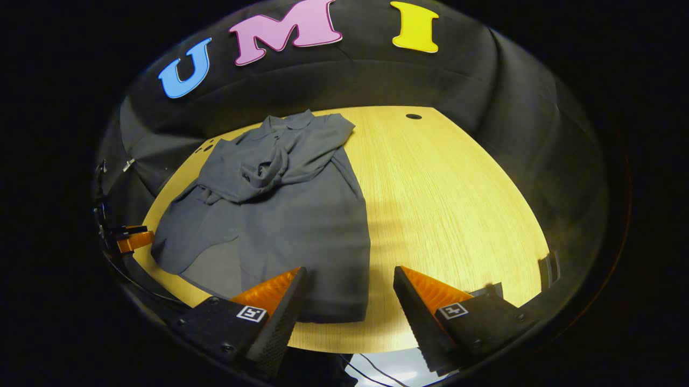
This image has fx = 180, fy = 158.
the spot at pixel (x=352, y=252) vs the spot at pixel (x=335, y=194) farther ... spot at pixel (x=335, y=194)
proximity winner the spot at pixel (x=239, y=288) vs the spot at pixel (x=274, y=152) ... spot at pixel (x=239, y=288)
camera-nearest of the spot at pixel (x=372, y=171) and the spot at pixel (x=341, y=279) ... spot at pixel (x=341, y=279)
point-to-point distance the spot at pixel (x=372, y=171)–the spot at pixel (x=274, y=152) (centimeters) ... 20
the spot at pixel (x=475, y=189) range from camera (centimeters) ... 26
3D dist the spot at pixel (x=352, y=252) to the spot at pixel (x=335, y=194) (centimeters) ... 12
